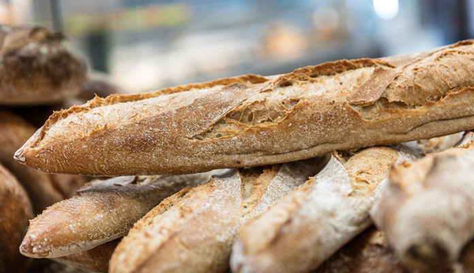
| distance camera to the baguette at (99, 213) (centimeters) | 60.9 |
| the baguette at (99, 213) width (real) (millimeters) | 59 |
